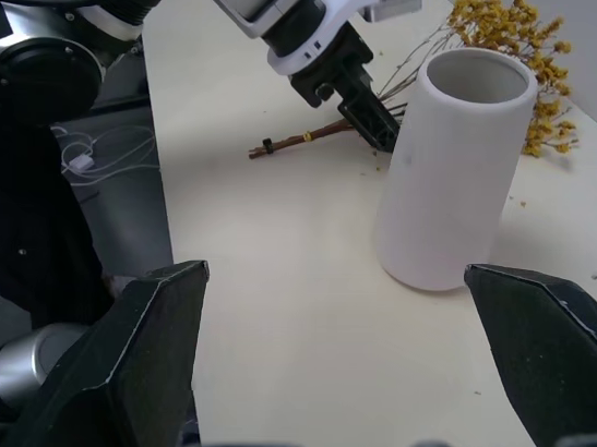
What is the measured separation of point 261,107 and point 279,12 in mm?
150

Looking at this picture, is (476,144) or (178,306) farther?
(476,144)

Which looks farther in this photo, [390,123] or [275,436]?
[390,123]

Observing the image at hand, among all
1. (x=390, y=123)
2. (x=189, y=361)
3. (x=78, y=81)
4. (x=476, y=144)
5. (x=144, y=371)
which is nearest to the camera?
(x=144, y=371)

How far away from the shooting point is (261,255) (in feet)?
1.04

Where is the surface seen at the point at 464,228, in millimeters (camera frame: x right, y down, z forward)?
(94, 3, 245)

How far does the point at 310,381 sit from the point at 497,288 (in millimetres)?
188

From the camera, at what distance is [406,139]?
0.775 feet

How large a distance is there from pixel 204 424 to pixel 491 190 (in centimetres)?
20.5

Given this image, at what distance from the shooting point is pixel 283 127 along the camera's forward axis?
41.3cm

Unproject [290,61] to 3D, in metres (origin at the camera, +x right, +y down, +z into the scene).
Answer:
(-0.005, -0.117, 0.314)

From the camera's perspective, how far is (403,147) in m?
0.24

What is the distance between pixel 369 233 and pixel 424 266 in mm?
64

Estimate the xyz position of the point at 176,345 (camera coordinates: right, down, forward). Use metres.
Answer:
(-0.023, 0.023, 0.080)

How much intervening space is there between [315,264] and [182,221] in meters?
0.11

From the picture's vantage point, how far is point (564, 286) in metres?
0.07

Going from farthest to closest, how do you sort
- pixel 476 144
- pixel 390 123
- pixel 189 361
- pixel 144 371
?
pixel 390 123, pixel 476 144, pixel 189 361, pixel 144 371

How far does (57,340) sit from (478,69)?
1.283ft

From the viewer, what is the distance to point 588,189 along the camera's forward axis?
35.6 cm

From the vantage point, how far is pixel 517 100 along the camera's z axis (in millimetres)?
198

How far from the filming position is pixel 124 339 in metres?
0.06

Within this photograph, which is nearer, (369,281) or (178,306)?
(178,306)

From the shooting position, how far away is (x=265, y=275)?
1.003ft
